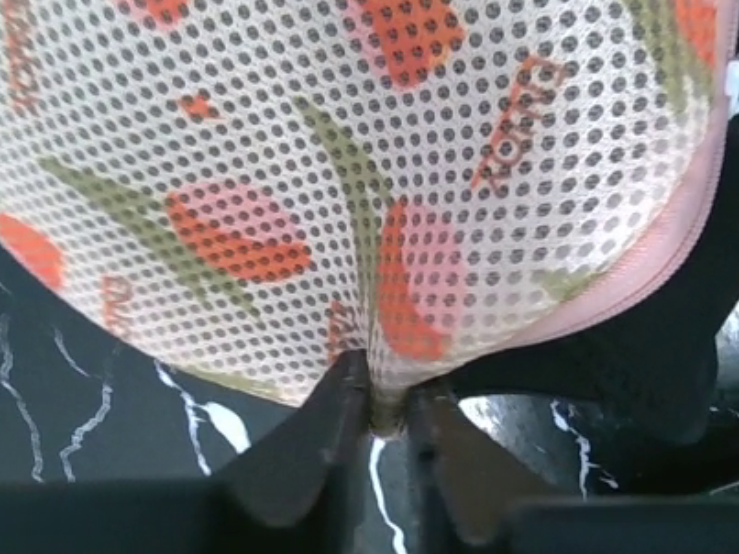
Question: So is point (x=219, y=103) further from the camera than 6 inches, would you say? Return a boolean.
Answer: false

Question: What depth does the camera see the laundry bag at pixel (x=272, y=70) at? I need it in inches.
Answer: 4.8 inches

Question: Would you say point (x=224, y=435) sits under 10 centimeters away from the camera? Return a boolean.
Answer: false

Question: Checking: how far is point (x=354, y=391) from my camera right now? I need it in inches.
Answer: 4.8 inches

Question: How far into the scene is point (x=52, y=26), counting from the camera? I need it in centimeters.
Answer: 12.7 centimeters

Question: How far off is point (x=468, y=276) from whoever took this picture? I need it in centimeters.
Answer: 11.7 centimeters

